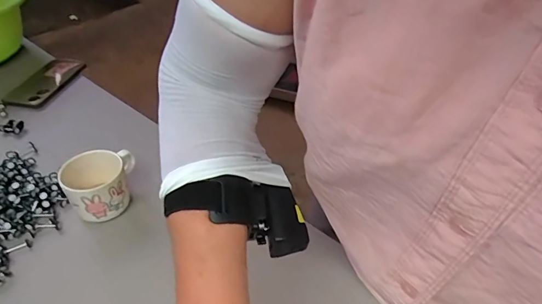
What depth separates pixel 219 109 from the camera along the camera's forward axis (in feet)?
1.016

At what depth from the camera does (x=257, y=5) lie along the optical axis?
251 mm

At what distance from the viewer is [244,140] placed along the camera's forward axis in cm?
32.0

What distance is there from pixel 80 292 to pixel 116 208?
0.109 metres

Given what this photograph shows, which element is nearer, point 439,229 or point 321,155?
point 439,229

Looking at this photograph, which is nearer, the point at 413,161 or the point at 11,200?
the point at 413,161

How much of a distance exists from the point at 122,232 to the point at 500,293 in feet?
1.378

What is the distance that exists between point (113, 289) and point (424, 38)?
40.1cm

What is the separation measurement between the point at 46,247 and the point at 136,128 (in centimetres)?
30.6

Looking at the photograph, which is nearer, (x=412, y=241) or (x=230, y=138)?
(x=412, y=241)

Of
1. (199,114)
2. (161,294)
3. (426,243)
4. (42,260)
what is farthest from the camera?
(42,260)

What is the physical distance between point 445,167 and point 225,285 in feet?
0.504

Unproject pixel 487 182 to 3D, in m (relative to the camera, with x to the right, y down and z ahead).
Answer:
(0.102, 0.015, 0.192)

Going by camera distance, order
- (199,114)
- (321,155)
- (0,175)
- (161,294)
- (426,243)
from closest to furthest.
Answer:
1. (426,243)
2. (321,155)
3. (199,114)
4. (161,294)
5. (0,175)

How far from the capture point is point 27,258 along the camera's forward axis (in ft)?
1.550

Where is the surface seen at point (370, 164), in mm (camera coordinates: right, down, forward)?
(58, 7, 236)

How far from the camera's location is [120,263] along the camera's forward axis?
0.466 meters

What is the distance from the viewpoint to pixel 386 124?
0.685 ft

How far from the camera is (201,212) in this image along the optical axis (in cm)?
27.8

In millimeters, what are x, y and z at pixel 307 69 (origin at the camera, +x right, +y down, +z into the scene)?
(21, -47, 234)

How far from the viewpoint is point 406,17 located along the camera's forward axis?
0.596 ft

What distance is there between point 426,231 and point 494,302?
2.02 inches

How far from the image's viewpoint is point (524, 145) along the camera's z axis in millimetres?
175
